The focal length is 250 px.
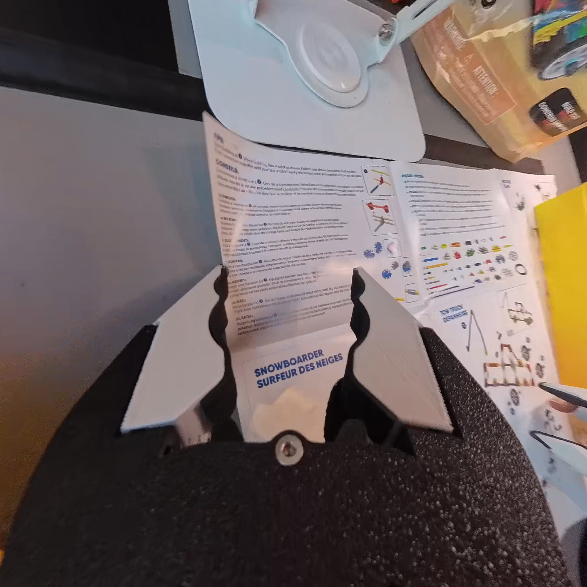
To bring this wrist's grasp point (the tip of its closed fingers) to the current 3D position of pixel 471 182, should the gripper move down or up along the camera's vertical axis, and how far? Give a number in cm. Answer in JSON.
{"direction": "up", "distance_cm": 12.1}

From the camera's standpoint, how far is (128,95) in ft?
0.488

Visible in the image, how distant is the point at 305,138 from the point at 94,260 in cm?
17.1

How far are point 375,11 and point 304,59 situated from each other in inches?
6.12

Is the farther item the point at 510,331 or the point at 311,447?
the point at 510,331

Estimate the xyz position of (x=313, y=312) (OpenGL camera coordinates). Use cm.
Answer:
(1.5, -1.4, -18.0)

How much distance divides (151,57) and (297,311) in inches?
7.47

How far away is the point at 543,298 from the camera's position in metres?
0.335

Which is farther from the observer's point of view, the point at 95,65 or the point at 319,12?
the point at 319,12

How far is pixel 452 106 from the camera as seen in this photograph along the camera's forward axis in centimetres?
31.0

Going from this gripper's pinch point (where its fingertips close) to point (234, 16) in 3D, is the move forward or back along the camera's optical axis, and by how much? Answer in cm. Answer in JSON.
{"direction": "forward", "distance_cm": 3.3}

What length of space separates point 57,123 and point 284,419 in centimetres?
21.1

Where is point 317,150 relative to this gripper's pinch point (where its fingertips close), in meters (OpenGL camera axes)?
(0.020, 0.104, -0.051)

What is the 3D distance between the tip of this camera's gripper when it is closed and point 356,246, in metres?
0.080

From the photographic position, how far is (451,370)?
0.245 ft

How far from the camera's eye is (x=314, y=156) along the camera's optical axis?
0.202 m

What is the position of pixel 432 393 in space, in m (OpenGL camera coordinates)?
(0.038, -0.028, -0.068)

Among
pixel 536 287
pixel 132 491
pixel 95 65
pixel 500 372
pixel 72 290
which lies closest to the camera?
pixel 132 491

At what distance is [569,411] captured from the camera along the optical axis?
0.851ft

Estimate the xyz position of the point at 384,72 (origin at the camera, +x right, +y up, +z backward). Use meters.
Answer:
(0.094, 0.228, -0.254)

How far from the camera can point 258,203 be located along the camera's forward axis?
0.570ft

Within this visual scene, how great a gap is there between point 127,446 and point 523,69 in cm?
43.7

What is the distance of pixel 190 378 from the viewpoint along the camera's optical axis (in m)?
0.071

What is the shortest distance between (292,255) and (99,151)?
0.126 m

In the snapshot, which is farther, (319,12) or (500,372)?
(500,372)

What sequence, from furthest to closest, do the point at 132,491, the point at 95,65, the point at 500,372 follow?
the point at 500,372 > the point at 95,65 > the point at 132,491

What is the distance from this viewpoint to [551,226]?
0.343 m
